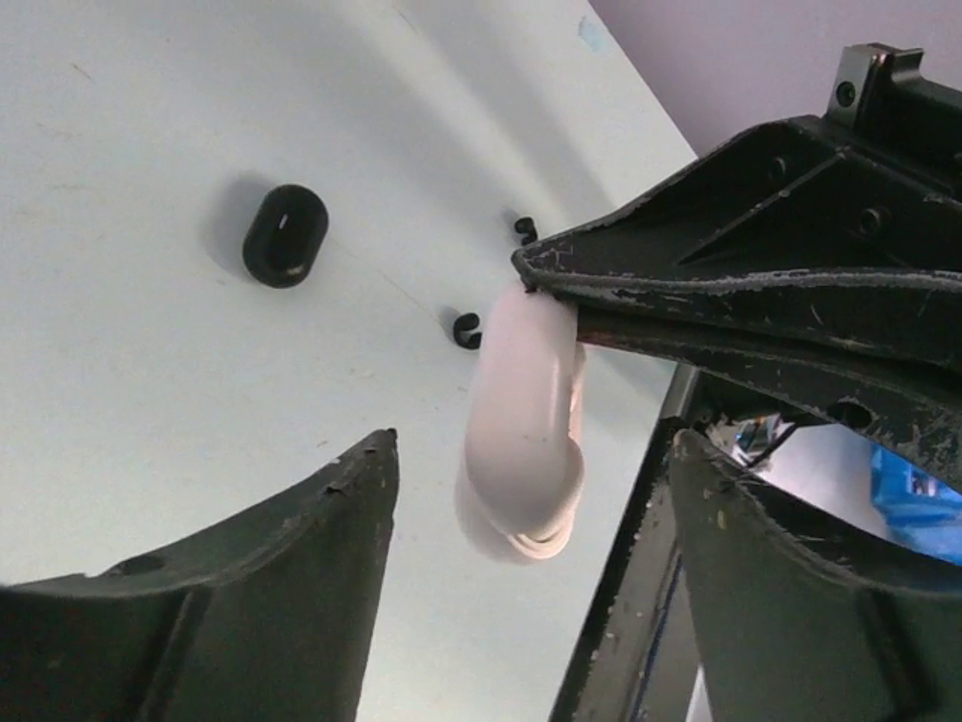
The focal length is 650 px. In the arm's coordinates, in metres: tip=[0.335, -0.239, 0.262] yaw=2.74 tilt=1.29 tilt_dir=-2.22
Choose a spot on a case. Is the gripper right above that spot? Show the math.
Case: pixel (519, 453)
Spot straight below the gripper: (534, 444)
Offset right in the picture ≈ -0.013 m
Offset up in the picture ≈ -0.005 m
Picture right, in the arm's axes = (cos(yaw), sin(yaw)) = (cos(2.74), sin(2.74)) = (-0.920, 0.391)
Picture up, in the arm's axes = (-sin(yaw), cos(yaw)) = (-0.391, -0.920)
Move = offset right · picture right + offset up · picture up = -0.013 · (-0.920, 0.391) + (-0.005) · (-0.391, -0.920) = (0.014, 0.000) m
New position = tip + move = (0.335, -0.239) + (0.014, 0.000) = (0.349, -0.239) m
Distance to move = √(0.014² + 0.000²) = 0.014 m
Lined up (within 0.02 m)? 0.014 < 0.02, so yes
